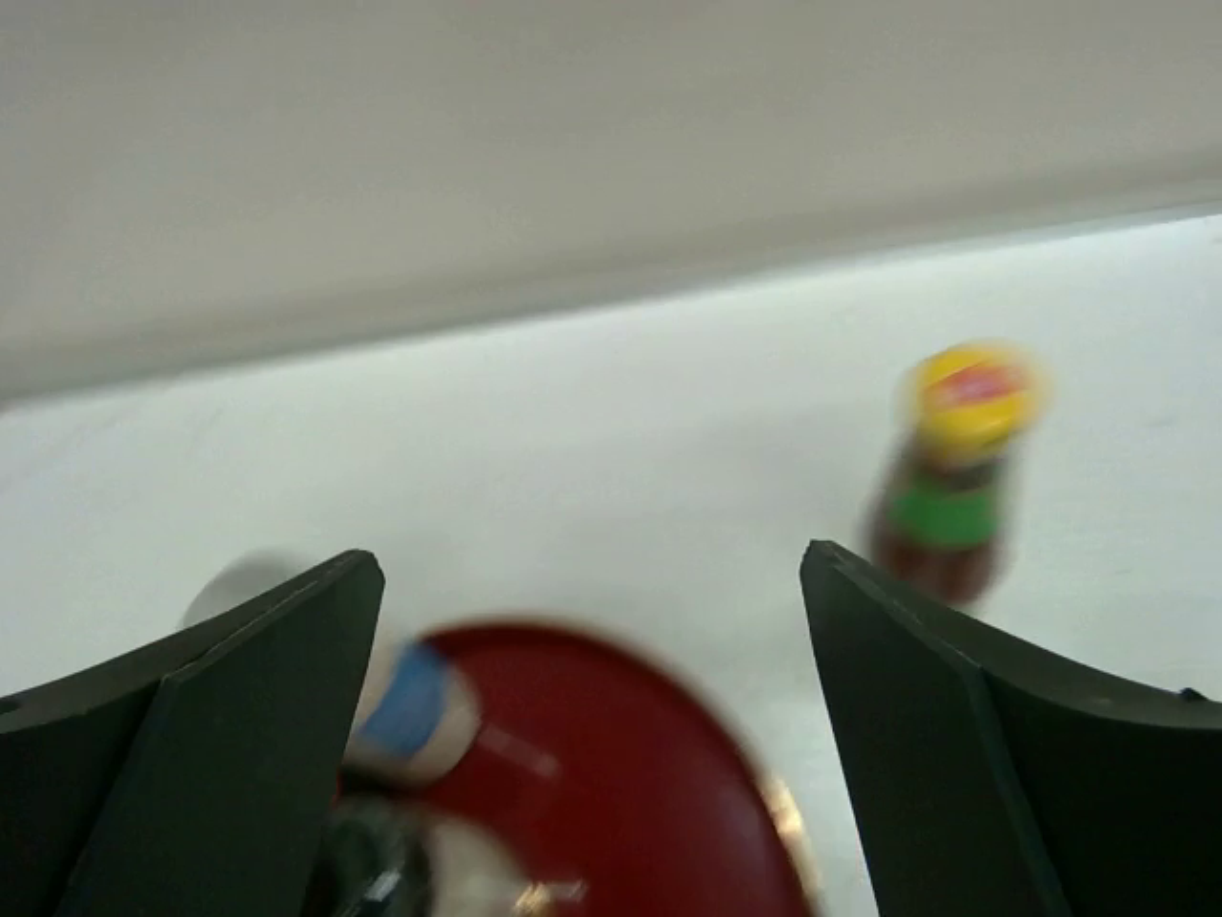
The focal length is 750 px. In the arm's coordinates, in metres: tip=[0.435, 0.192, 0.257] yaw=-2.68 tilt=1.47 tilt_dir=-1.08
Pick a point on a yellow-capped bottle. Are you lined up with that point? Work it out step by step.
Yellow-capped bottle: at (978, 392)
Going straight down, the gripper lands at: (734, 787)
Error right in the image ≈ 0.098 m
Error up in the image ≈ 0.069 m
Image right, in the arm's axes = (cos(yaw), sin(yaw)) = (cos(-2.68), sin(-2.68)) = (-0.895, -0.445)
Image up, in the arm's axes = (-sin(yaw), cos(yaw)) = (0.445, -0.895)
Move = error right × image right + error up × image up = 0.098 × (-0.895, -0.445) + 0.069 × (0.445, -0.895) = (-0.057, -0.105) m
Goal = tip + move = (0.435, 0.192) + (-0.057, -0.105) = (0.378, 0.087) m
Distance to move = √((-0.057)² + (-0.105)²) = 0.119 m
Lined up (within 0.02 m)? 0.119 ≥ 0.02, so no
